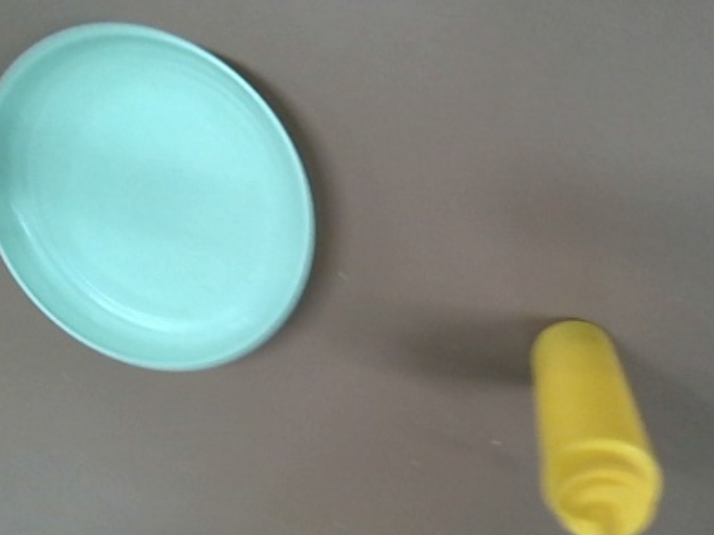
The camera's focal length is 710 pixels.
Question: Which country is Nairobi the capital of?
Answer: Kenya

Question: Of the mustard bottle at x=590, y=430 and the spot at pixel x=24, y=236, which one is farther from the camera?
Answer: Looks like the spot at pixel x=24, y=236.

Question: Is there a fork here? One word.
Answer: No

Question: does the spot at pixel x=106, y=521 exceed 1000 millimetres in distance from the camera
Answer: No.

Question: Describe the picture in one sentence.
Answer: A light turquoise plate and a yellow squeeze bottle are on a plain brownish-grey surface.

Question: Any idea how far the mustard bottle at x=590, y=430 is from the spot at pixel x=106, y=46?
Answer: My estimate is 313 millimetres.

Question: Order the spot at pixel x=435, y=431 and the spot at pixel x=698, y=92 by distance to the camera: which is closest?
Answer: The spot at pixel x=698, y=92, it seems.

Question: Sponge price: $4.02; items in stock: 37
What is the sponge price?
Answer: The sponge price is $4.02.

